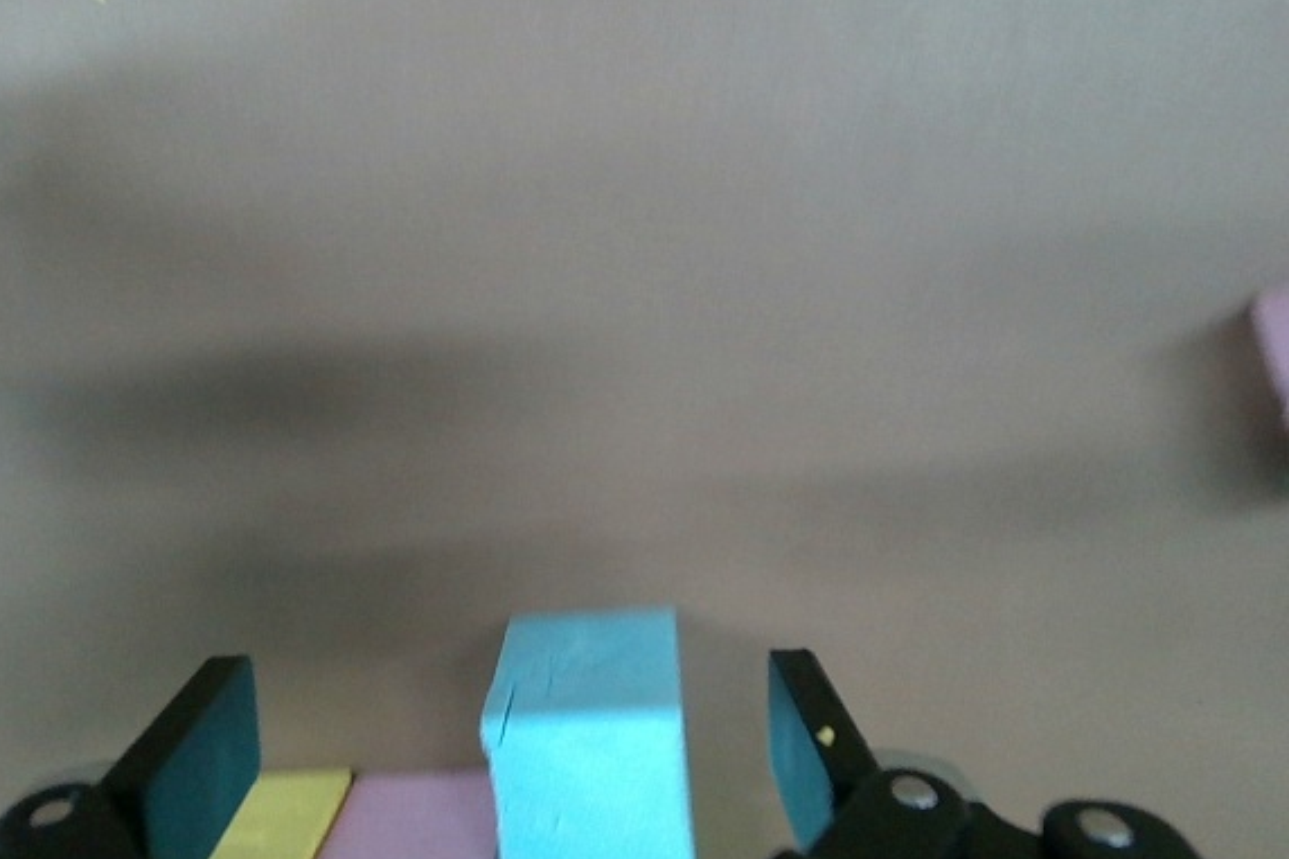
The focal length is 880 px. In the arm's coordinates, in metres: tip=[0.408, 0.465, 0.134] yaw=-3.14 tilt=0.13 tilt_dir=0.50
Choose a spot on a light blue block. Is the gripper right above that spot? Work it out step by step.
Light blue block: pixel (589, 751)
Spot straight below the gripper: (583, 451)
Gap right in the image ≈ 0.007 m
Gap up in the image ≈ -0.069 m
Image right, in the arm's axes = (cos(yaw), sin(yaw)) = (cos(-3.14), sin(-3.14)) = (-1.000, -0.002)
Image up, in the arm's axes = (-sin(yaw), cos(yaw)) = (0.002, -1.000)
Move = gap right × image right + gap up × image up = 0.007 × (-1.000, -0.002) + (-0.069) × (0.002, -1.000) = (-0.007, 0.069) m
Target = tip + move = (0.408, 0.465) + (-0.007, 0.069) = (0.401, 0.534) m
Distance to move = √((-0.007)² + 0.069²) = 0.069 m
Lined up (within 0.02 m)? 0.069 ≥ 0.02, so no
